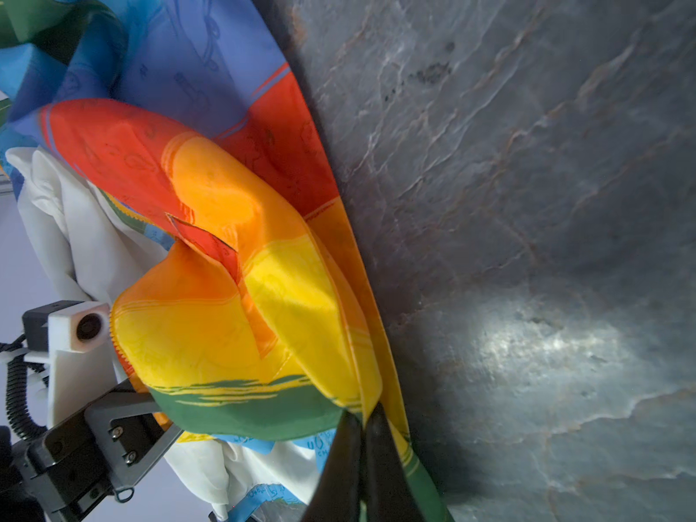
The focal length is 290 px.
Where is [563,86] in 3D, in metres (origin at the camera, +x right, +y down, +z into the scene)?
(0.055, -0.042, 0.071)

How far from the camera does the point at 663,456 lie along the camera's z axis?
0.085m

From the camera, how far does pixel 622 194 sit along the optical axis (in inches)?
2.79

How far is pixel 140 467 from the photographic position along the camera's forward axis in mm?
223

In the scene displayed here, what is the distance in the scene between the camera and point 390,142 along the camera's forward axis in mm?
108

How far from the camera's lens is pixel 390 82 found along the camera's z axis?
0.100 meters

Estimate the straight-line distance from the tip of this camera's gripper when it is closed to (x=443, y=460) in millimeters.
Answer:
83

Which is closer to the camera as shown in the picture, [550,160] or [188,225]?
[550,160]

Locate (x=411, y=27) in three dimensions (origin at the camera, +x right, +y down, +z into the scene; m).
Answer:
(0.020, -0.069, 0.089)

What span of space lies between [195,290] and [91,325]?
0.133 metres

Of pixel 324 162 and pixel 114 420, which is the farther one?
pixel 114 420

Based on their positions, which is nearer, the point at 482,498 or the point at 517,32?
the point at 517,32

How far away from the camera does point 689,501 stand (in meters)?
0.085

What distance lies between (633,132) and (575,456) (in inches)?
3.99

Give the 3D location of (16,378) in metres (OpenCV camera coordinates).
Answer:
(-0.241, 0.080, 0.227)

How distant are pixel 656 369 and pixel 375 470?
82 millimetres

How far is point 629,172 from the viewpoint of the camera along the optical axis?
6.9cm

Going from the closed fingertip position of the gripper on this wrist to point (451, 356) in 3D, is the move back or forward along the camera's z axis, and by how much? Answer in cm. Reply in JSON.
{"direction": "forward", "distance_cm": 2.7}

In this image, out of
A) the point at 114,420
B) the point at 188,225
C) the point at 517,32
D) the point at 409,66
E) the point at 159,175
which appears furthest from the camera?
the point at 114,420

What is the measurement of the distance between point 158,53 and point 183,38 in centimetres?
2.2

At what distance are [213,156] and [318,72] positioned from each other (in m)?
0.053

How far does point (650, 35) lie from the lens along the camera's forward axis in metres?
0.059

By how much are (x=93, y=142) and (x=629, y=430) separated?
0.721ft

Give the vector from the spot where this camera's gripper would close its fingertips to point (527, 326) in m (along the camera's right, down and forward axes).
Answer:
(0.058, -0.027, 0.002)

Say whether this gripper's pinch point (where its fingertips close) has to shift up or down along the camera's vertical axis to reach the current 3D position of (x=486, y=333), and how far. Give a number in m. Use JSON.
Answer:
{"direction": "up", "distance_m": 0.022}

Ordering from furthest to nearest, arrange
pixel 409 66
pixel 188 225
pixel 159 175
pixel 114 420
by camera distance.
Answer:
pixel 114 420
pixel 188 225
pixel 159 175
pixel 409 66

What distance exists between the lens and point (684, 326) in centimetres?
7.2
